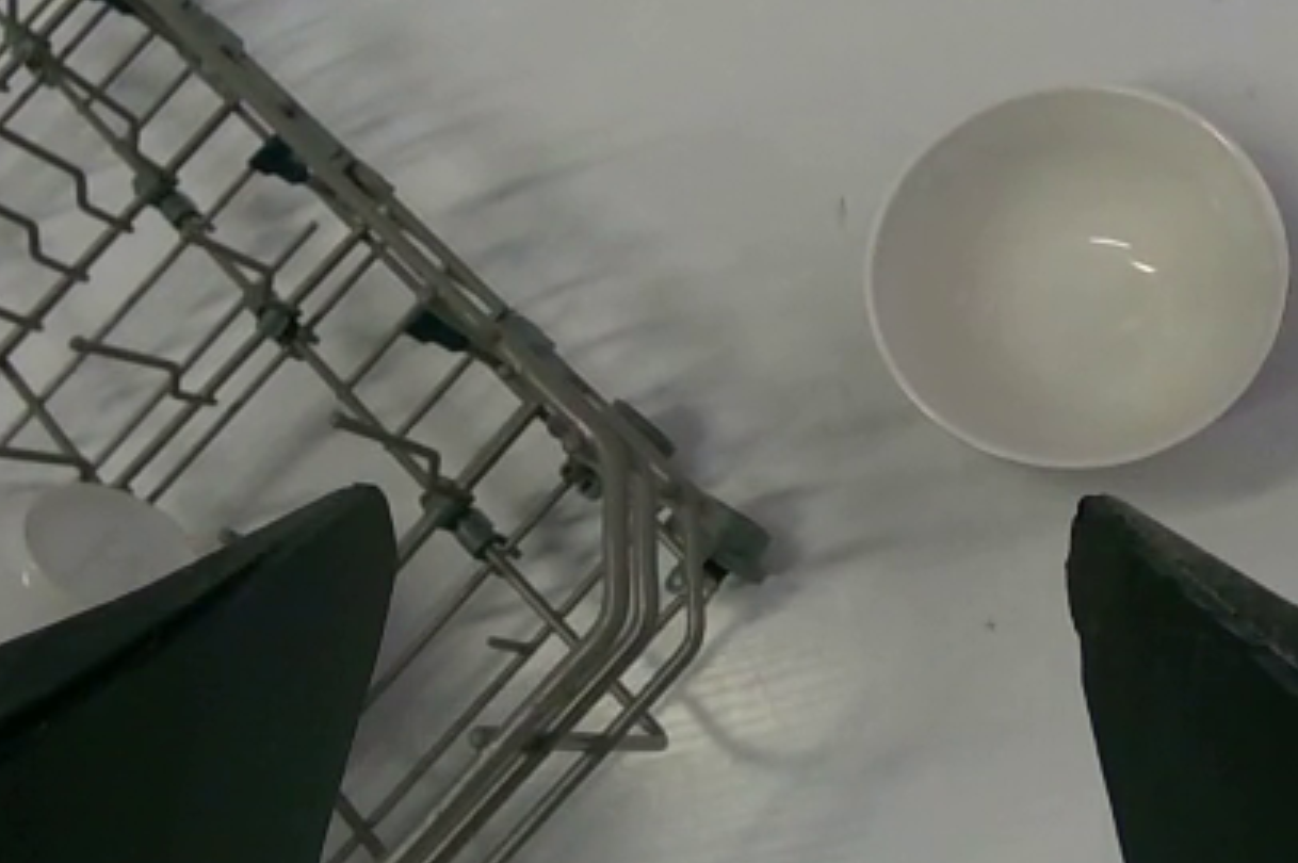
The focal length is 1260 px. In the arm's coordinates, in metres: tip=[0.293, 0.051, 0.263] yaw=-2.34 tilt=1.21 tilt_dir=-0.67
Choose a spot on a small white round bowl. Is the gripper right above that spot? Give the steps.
Small white round bowl: pixel (1079, 260)
Spot straight below the gripper: (991, 683)
Error right in the image ≈ 0.036 m
Error up in the image ≈ 0.135 m
Image right, in the arm's axes = (cos(yaw), sin(yaw)) = (cos(-2.34), sin(-2.34)) = (-0.696, -0.718)
Image up, in the arm's axes = (-sin(yaw), cos(yaw)) = (0.718, -0.696)
Move = error right × image right + error up × image up = 0.036 × (-0.696, -0.718) + 0.135 × (0.718, -0.696) = (0.072, -0.120) m
Goal = tip + move = (0.293, 0.051) + (0.072, -0.120) = (0.365, -0.069) m
Distance to move = √(0.072² + (-0.120)²) = 0.140 m
Lined up (within 0.02 m)? 0.140 ≥ 0.02, so no
